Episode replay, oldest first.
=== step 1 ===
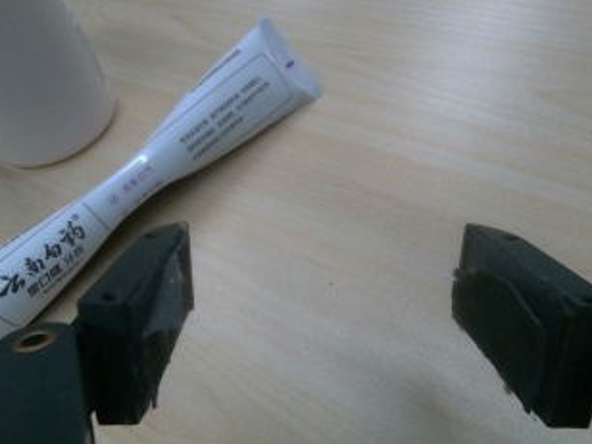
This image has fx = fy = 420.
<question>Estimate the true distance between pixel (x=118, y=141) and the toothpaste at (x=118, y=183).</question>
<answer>69 mm</answer>
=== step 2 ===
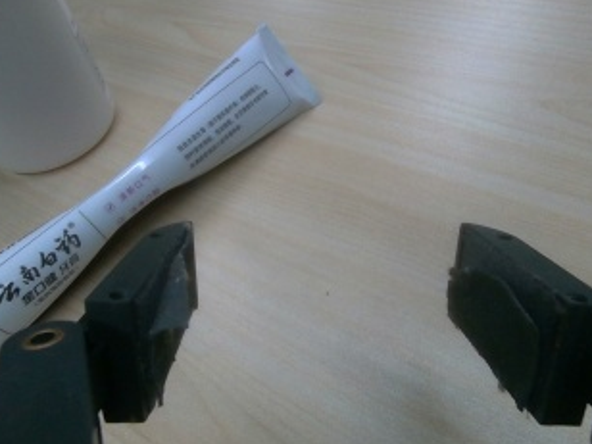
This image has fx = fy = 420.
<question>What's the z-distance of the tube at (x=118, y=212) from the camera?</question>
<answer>152 mm</answer>
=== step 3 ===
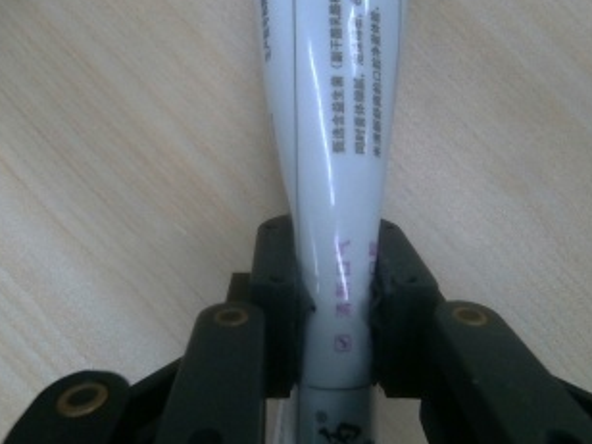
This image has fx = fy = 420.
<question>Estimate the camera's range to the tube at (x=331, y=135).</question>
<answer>77 mm</answer>
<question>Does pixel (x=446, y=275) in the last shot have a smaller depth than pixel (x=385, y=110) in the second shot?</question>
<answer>yep</answer>
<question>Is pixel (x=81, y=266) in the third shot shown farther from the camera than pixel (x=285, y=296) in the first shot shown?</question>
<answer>nope</answer>
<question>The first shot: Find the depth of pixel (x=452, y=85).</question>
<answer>209 mm</answer>
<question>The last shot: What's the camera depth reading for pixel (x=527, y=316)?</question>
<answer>115 mm</answer>
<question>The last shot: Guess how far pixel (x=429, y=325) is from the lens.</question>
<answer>74 mm</answer>
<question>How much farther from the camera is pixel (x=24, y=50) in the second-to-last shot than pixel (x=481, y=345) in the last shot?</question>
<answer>99 mm</answer>
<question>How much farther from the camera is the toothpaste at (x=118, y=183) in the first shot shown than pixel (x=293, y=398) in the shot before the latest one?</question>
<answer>21 mm</answer>
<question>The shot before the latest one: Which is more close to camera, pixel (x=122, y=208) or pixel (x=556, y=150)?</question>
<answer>pixel (x=122, y=208)</answer>
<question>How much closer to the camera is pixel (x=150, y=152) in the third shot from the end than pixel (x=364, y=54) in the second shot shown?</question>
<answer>77 mm</answer>
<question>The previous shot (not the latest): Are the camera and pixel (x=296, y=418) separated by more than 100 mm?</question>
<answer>yep</answer>
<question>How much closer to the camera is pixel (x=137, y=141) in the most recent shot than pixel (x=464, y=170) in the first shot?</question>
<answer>68 mm</answer>
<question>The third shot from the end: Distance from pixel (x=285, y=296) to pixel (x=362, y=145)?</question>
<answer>82 mm</answer>
